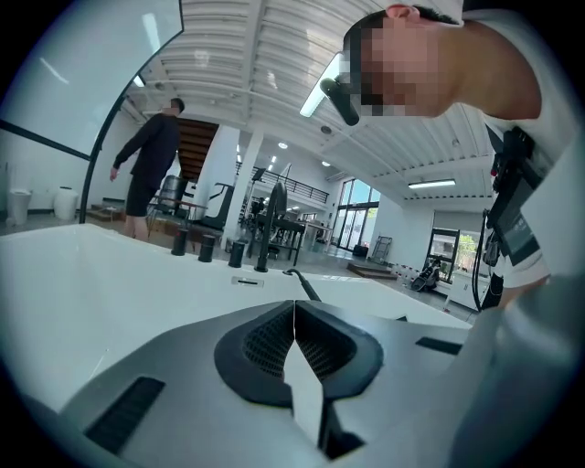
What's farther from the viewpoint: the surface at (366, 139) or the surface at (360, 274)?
The surface at (360, 274)
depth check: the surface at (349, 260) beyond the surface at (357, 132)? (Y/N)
Y
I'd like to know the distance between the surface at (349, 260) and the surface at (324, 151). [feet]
Approx. 10.2 ft
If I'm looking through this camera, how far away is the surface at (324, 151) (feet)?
Approx. 9.9 ft
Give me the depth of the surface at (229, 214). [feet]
Approx. 8.6 ft
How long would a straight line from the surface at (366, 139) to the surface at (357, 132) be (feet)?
Approx. 0.9 ft
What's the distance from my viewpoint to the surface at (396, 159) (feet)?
Approx. 8.4 ft
